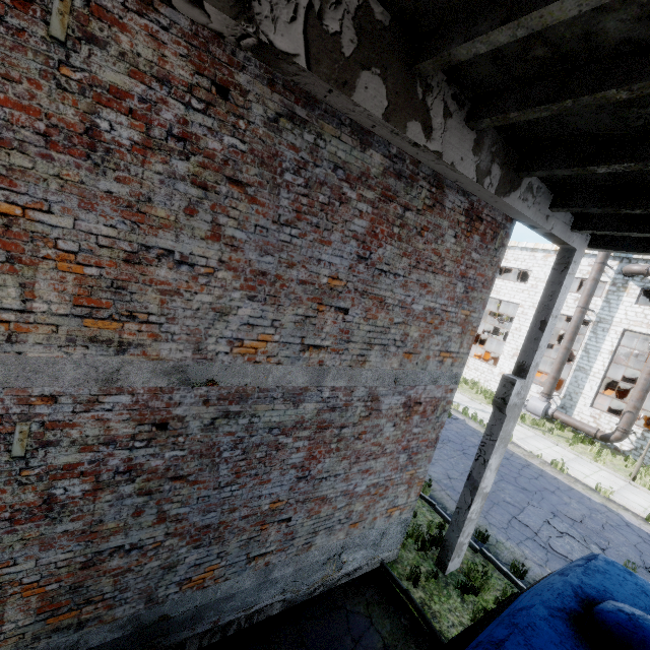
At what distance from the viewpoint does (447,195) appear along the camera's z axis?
5.02 meters

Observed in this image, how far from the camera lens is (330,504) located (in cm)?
570

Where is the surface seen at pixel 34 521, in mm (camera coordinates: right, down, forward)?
(-2913, 1968, 3254)

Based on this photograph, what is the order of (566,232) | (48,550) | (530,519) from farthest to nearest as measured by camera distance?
1. (530,519)
2. (566,232)
3. (48,550)

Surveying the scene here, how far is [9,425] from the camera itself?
2.92 m

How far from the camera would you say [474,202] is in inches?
213

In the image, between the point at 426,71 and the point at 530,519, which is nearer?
the point at 426,71

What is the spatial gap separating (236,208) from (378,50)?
1.96 m

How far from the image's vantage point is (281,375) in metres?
4.34

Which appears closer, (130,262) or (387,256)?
(130,262)

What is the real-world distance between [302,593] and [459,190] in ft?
24.9

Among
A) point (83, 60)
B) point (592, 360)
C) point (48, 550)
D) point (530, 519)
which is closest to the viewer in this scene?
point (83, 60)

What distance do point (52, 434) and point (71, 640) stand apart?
280 cm

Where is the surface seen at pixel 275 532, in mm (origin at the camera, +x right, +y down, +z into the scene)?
(-783, 3300, 5164)

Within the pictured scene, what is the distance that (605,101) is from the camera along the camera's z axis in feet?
9.18

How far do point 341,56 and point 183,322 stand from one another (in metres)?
2.89

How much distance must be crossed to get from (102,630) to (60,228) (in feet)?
15.7

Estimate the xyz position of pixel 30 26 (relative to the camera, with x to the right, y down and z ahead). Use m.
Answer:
(-2.09, -2.12, 2.31)

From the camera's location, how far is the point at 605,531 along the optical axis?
1064 cm

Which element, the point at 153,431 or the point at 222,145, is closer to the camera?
the point at 222,145

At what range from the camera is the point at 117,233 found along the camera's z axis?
2.93 metres

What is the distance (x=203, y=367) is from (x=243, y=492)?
6.77 feet

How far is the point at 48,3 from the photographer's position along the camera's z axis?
2.32 meters
